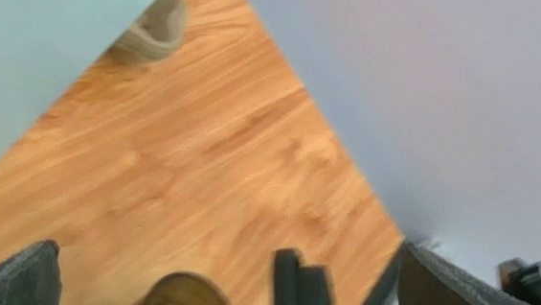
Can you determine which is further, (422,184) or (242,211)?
(422,184)

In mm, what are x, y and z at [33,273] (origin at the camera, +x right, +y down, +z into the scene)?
(-48, 25, 123)

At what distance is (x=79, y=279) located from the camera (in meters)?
0.50

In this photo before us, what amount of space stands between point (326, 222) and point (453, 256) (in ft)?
0.91

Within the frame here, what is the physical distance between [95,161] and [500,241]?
620mm

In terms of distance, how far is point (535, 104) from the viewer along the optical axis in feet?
2.71

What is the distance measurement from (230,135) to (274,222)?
112 mm

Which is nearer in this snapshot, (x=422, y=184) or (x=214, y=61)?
(x=214, y=61)

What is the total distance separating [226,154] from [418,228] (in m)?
0.39

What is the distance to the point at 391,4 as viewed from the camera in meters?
0.86

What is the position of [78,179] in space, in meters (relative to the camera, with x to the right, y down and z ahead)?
(-0.171, 0.025, 0.545)

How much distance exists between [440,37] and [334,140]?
0.641ft

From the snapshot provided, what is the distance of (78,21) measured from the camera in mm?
334

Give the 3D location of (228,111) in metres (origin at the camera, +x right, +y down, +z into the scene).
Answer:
(-0.051, -0.048, 0.741)

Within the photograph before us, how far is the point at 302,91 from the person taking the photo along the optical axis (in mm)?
882

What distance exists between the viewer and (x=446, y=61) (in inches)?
33.57

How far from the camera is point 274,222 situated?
714 mm

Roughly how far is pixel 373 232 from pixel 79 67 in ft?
1.87

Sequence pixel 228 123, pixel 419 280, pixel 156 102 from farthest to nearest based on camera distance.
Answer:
1. pixel 228 123
2. pixel 156 102
3. pixel 419 280

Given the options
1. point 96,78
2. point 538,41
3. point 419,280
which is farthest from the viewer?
point 538,41

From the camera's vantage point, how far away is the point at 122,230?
0.55m

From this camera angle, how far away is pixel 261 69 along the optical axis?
2.732ft

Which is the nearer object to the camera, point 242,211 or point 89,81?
point 89,81
